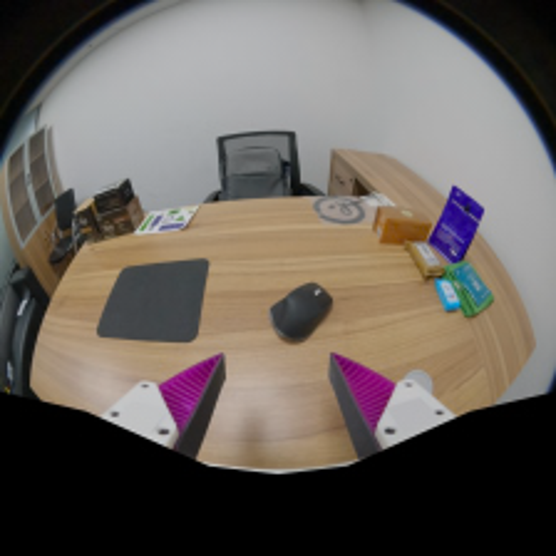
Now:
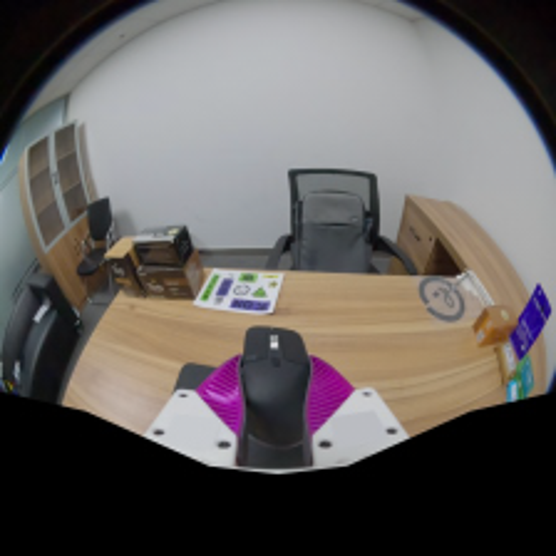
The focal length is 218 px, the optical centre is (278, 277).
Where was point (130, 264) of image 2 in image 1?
[91, 213]
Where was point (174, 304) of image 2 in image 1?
[121, 237]
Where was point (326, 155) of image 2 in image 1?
[259, 124]
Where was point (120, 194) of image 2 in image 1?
[82, 184]
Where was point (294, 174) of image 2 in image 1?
[221, 140]
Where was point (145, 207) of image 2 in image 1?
hidden
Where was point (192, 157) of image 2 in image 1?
[143, 141]
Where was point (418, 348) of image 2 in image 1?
[302, 239]
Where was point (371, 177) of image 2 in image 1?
[291, 134]
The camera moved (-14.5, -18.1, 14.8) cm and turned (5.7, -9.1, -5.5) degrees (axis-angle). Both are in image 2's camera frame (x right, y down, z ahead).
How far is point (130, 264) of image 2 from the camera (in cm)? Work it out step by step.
Match in image 1: (91, 213)
Lens distortion: too large to triangulate
Estimated depth ~ 45.0 cm
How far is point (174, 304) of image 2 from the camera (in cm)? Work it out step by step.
Match in image 1: (121, 237)
Lens distortion: too large to triangulate
Estimated depth ~ 50.8 cm
